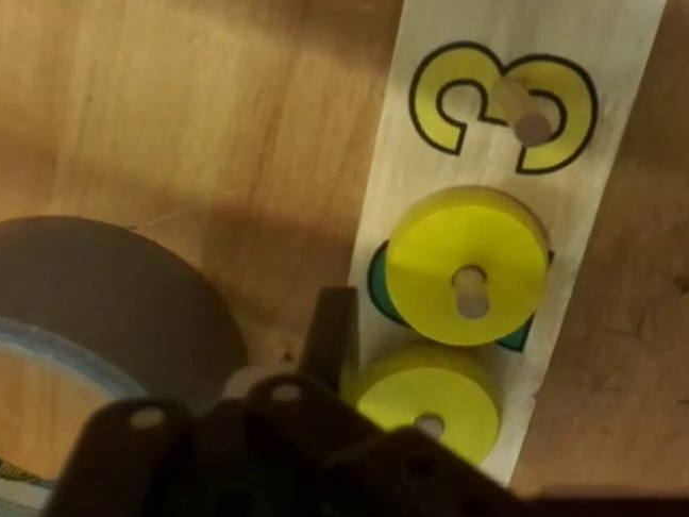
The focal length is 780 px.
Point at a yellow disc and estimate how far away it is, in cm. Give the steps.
Pixel: (467, 229)
Edges: (385, 265), (547, 265)
Span in pixels = 547 - 385 = 162 px
Physical span ≈ 3.8 cm
Distance = focal length · physical span / span in pixels = 780 · 3.8 / 162 = 18.3 cm
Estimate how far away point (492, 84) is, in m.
0.179
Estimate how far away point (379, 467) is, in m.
0.091
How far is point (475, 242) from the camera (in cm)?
18.0
